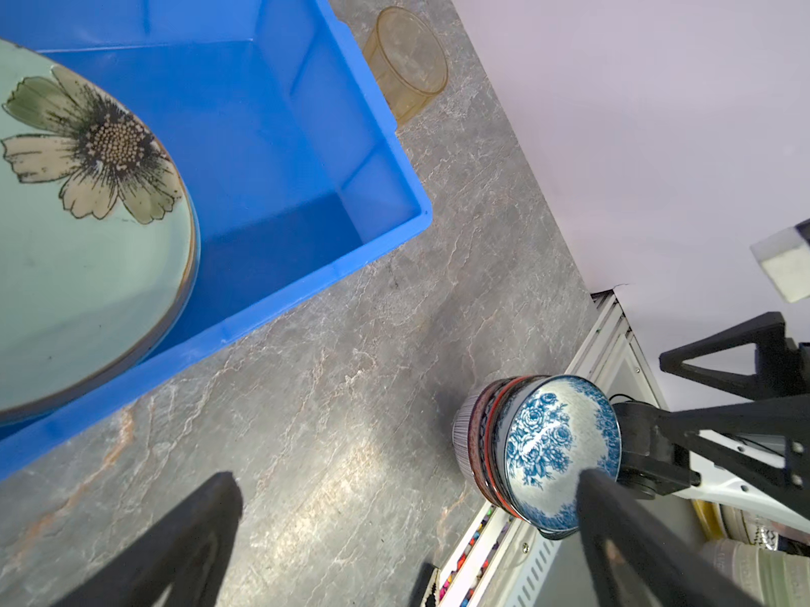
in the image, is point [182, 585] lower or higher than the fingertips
lower
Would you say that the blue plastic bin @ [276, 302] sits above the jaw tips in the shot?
yes
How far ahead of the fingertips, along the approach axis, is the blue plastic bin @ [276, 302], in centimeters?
11.7cm
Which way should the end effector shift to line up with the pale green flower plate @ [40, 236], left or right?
left
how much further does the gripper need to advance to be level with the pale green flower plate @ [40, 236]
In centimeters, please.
13.3cm
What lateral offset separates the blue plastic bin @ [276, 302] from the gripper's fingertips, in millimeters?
left 71mm
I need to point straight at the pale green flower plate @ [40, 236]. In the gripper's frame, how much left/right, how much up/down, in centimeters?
left 20.6cm / up 2.9cm
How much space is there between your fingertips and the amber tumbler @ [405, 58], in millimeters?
337mm
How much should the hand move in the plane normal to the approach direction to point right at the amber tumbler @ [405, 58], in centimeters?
right 0.8cm / up 13.1cm
